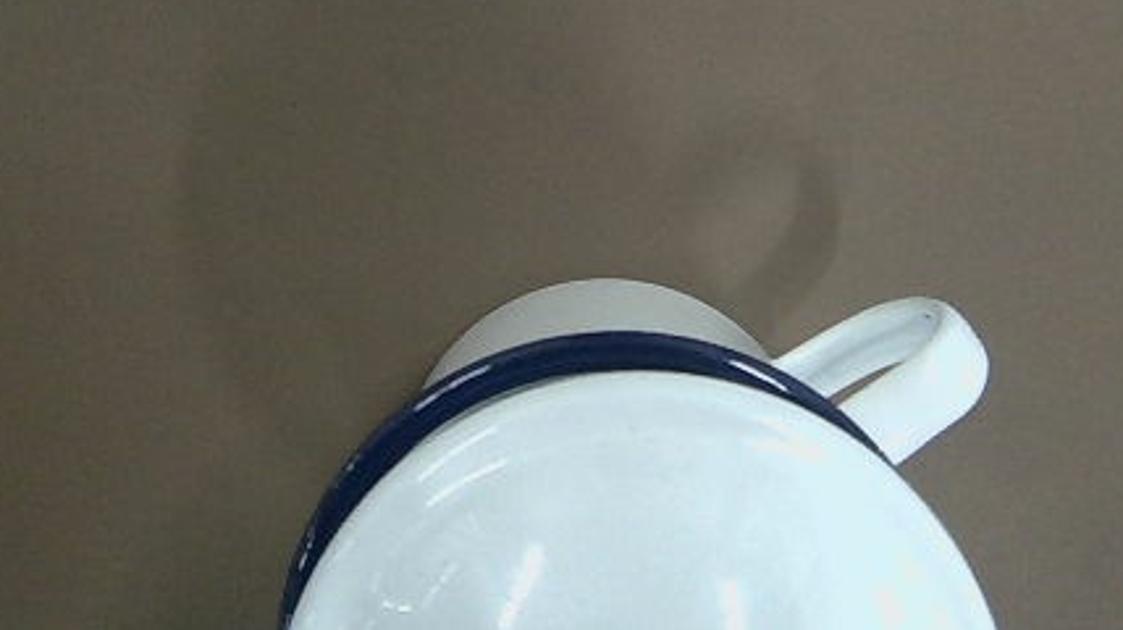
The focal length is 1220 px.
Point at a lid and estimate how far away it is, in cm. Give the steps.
Position in the image: (607, 552)
Opposite edges: (316, 565), (964, 565)
Size in the image = 964 − 316 = 648 px
Real size ≈ 8.8 cm
Depth = focal length × real size ÷ size in the image = 1220 × 8.8 ÷ 648 = 16.6 cm
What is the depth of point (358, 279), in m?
0.290
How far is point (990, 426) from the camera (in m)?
0.289
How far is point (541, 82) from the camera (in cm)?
28.7
